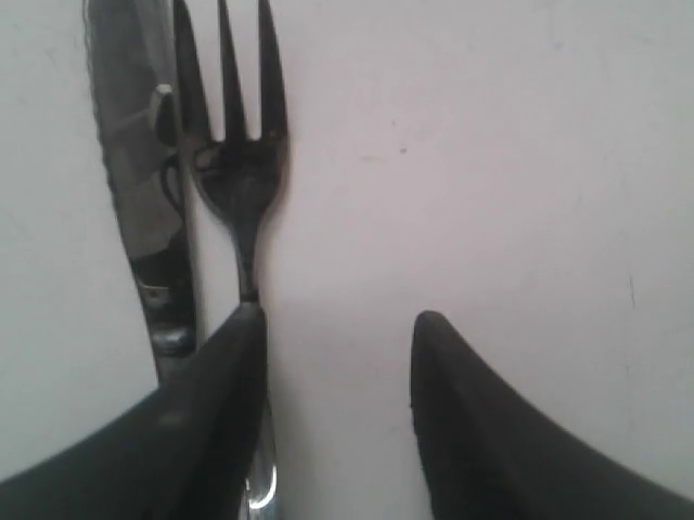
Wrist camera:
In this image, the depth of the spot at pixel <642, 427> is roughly 15.5 centimetres.
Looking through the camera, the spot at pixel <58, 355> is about 12.8 centimetres away.
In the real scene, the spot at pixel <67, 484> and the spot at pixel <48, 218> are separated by 7.9 centimetres, point to point.
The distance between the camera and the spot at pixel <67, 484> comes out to 6.2 centimetres.
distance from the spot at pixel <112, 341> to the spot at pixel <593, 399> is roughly 12.9 centimetres
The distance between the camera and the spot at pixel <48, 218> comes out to 12.4 centimetres.
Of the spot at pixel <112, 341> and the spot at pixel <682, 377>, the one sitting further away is the spot at pixel <682, 377>.
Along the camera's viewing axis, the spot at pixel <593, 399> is 15.1 centimetres out.
